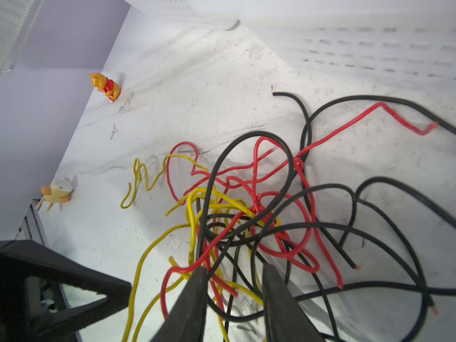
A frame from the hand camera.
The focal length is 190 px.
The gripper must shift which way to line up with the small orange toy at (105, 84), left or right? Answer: left
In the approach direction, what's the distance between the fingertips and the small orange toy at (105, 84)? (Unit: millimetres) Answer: 309
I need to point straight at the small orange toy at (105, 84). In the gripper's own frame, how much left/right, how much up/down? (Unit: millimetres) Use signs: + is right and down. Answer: [-223, -54]
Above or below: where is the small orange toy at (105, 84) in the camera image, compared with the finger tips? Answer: above
